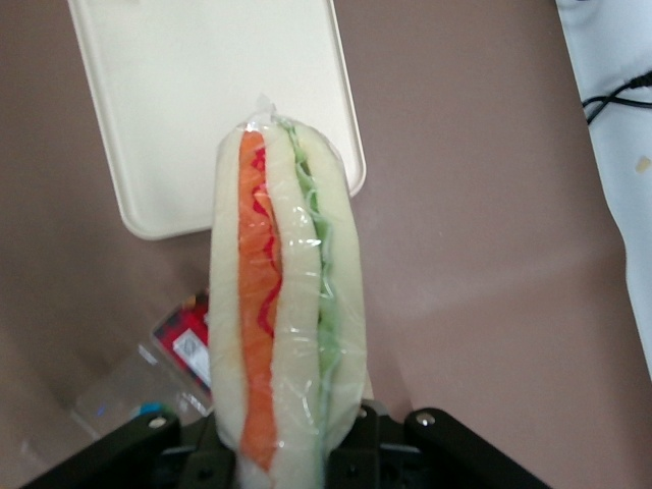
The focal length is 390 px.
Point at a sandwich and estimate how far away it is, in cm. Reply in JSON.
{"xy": [284, 296], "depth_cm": 10.7}
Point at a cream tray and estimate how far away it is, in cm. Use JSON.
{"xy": [194, 91], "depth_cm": 41.7}
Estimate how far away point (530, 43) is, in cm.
43.6
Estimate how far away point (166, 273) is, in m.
0.430
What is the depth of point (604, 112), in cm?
44.7
